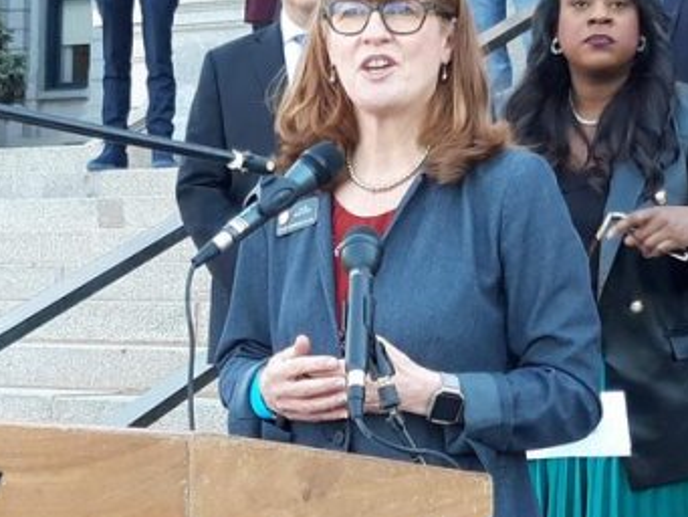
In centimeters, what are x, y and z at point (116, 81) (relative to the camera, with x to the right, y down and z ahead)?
(-125, -97, 1028)

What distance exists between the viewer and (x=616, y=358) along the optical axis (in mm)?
4059

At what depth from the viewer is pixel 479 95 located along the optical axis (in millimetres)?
2931

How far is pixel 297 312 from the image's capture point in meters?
2.88

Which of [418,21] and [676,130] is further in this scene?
[676,130]

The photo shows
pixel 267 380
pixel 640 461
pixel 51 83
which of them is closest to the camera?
pixel 267 380

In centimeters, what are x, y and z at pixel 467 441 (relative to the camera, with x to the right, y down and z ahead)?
(18, 27, 272)

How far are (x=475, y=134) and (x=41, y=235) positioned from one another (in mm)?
6310

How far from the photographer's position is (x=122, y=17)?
10.3 metres

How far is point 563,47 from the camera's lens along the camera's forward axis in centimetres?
429

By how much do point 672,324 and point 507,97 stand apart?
0.73m

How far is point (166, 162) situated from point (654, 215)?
6785 mm

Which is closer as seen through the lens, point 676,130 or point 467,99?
point 467,99

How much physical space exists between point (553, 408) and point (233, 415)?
0.51 m

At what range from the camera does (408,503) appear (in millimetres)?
2463

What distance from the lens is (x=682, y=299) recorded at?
4.15 meters

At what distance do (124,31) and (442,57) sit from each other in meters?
7.61

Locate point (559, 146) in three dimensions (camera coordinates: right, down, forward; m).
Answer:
(0.50, -0.26, 4.27)

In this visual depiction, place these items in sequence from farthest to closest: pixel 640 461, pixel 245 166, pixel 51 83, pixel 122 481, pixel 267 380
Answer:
pixel 51 83 → pixel 640 461 → pixel 245 166 → pixel 267 380 → pixel 122 481

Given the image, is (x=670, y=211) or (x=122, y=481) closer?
(x=122, y=481)

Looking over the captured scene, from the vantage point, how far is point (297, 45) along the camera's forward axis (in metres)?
5.08

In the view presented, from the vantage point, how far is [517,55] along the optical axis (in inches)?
385

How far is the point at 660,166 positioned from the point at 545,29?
0.44 metres
